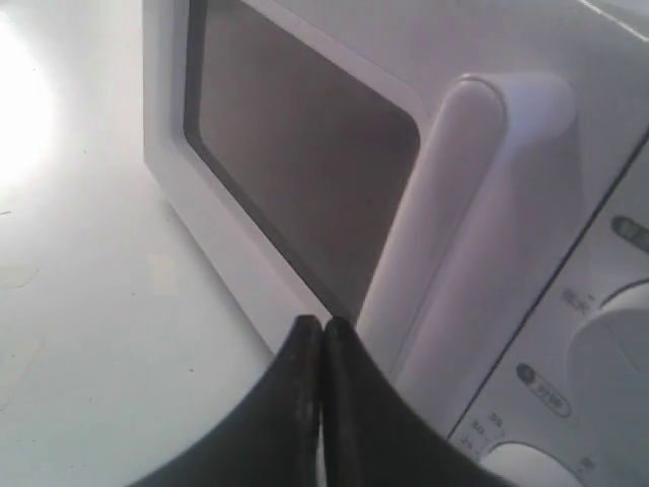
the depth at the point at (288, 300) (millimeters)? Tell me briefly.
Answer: The camera is separated from the point at (288, 300) by 283 millimeters.
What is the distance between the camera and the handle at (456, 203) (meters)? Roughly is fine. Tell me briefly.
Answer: The handle at (456, 203) is at a depth of 0.13 meters.
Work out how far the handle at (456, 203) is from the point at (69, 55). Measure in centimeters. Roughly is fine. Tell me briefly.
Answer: The point at (69, 55) lies at a distance from the handle at (456, 203) of about 61 centimeters.
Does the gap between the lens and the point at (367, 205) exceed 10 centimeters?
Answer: yep
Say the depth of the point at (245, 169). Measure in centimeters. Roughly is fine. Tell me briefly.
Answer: From the viewpoint of this photo, the point at (245, 169) is 32 centimeters away.
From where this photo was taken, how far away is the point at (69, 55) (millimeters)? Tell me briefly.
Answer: In this image, the depth of the point at (69, 55) is roughly 602 millimeters.
